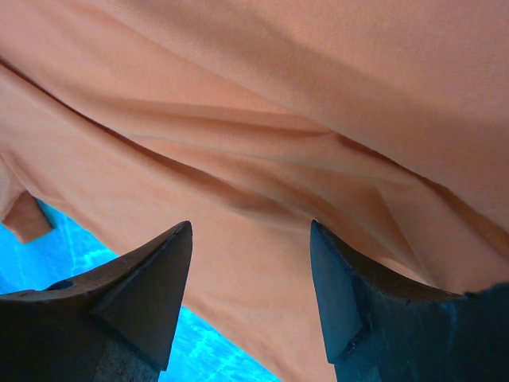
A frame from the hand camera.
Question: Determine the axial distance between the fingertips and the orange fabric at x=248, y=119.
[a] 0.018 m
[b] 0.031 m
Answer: [b] 0.031 m

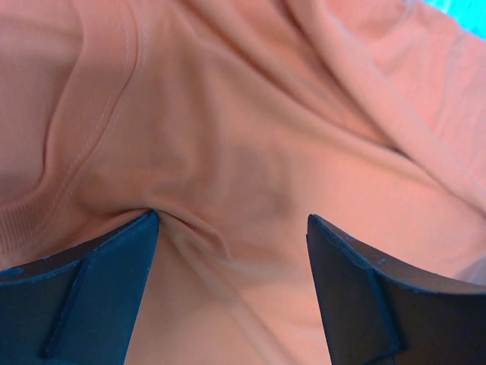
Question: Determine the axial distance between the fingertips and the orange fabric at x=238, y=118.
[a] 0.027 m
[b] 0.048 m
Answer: [b] 0.048 m

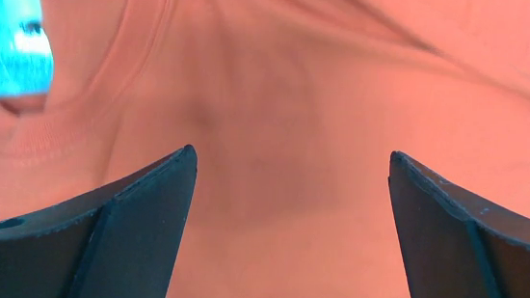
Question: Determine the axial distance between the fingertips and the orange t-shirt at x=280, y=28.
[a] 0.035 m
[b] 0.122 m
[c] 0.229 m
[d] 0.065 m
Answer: [b] 0.122 m

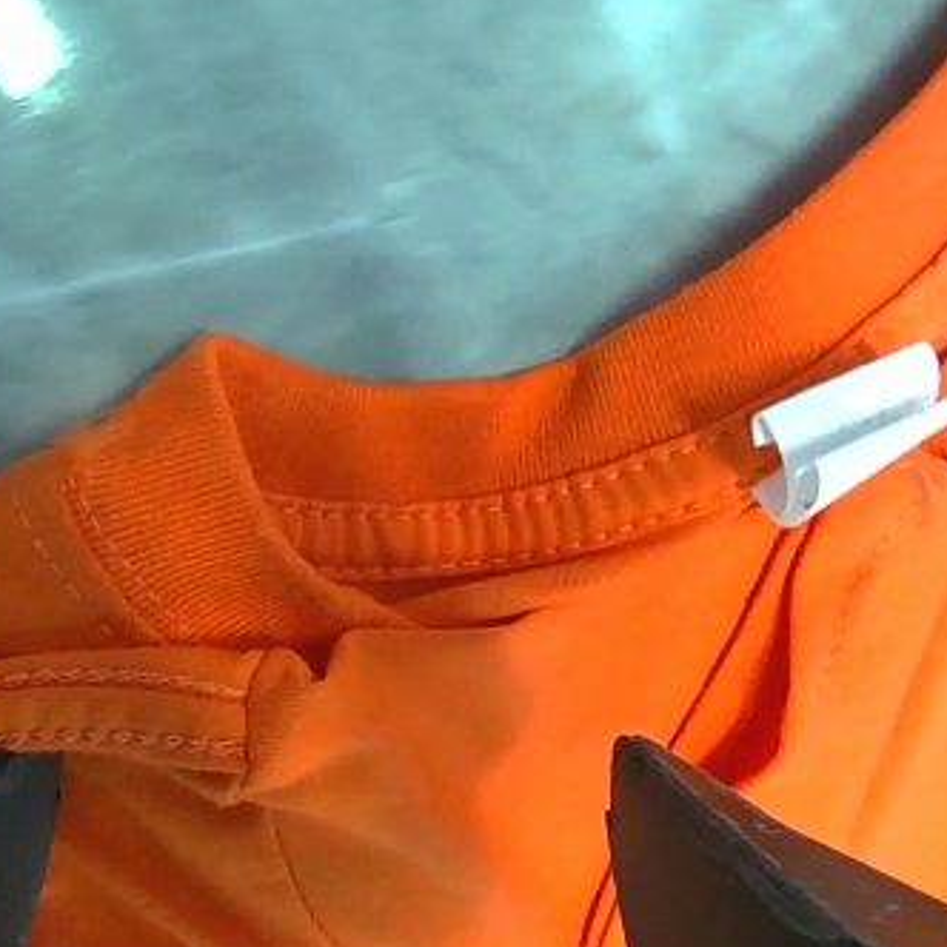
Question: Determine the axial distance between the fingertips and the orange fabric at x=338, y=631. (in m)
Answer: 0.015 m

